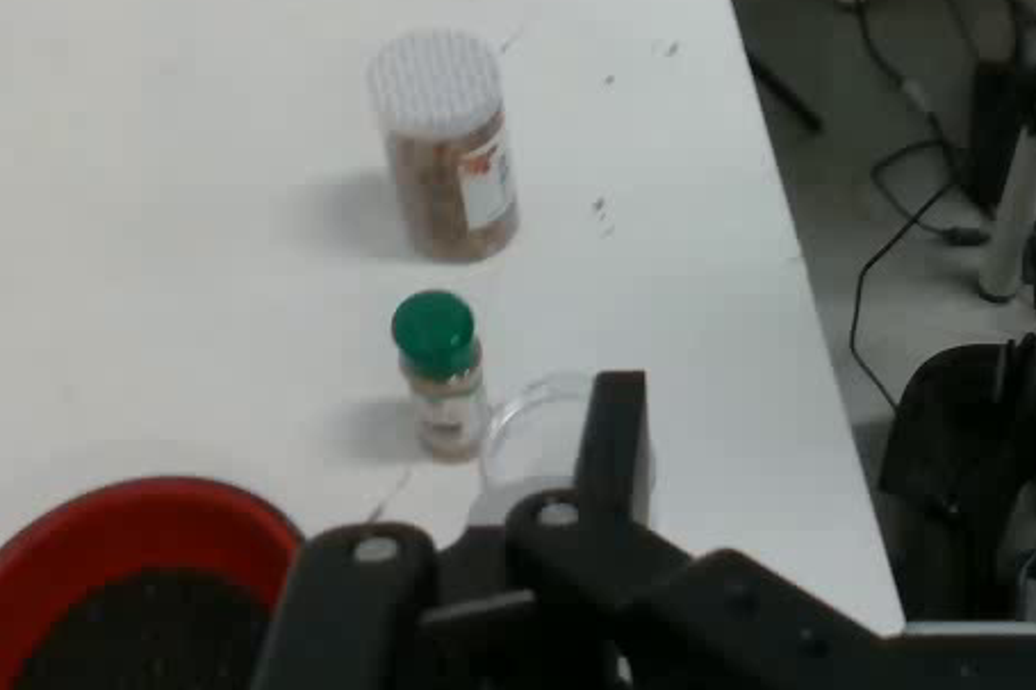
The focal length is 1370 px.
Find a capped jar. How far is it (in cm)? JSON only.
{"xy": [447, 144], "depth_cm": 67.9}
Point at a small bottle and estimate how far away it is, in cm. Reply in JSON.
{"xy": [438, 374], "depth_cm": 61.9}
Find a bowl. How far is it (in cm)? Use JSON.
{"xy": [130, 529], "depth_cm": 61.5}
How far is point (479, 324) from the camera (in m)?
0.735
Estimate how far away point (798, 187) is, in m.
1.519
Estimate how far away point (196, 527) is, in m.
0.617
